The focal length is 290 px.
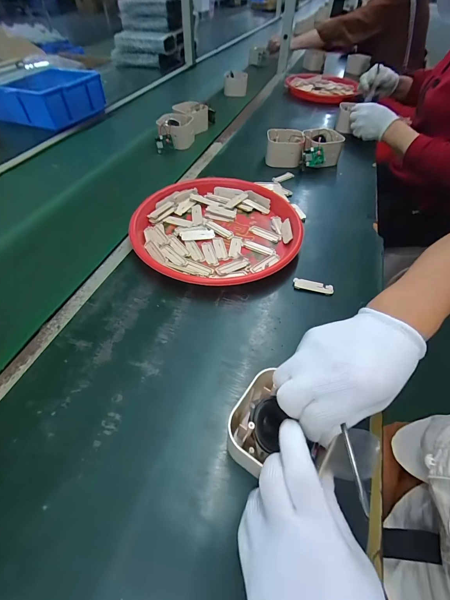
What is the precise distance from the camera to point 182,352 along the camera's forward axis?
37.0cm

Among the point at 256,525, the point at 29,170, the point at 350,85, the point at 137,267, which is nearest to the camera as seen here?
the point at 256,525

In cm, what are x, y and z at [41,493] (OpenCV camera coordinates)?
(-17.2, 18.1, 27.0)

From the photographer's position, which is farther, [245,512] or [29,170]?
[29,170]

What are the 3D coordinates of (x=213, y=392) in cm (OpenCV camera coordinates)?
(-1.3, 11.0, 34.0)

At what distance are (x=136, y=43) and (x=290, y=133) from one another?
1052 millimetres

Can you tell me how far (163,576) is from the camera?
0.241m

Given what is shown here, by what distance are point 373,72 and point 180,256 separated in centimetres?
83.8

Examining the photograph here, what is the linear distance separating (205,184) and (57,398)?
0.458 m

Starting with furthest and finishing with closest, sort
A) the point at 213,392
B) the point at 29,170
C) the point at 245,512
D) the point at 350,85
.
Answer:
the point at 350,85, the point at 29,170, the point at 213,392, the point at 245,512

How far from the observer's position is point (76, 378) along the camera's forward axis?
344 millimetres

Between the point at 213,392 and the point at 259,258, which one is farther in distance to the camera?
the point at 259,258

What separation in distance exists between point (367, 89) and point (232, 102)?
1.515 ft

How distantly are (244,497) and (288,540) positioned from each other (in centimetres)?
9.5

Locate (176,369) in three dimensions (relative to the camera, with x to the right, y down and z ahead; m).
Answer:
(-0.060, 0.087, 0.356)

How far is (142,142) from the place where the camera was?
2.328 feet

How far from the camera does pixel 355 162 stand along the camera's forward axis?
721mm

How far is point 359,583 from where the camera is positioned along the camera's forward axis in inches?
6.88

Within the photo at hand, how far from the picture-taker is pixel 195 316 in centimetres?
40.7

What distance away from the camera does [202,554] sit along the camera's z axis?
0.251 m

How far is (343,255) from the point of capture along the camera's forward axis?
50.3 centimetres

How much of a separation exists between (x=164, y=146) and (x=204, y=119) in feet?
0.594
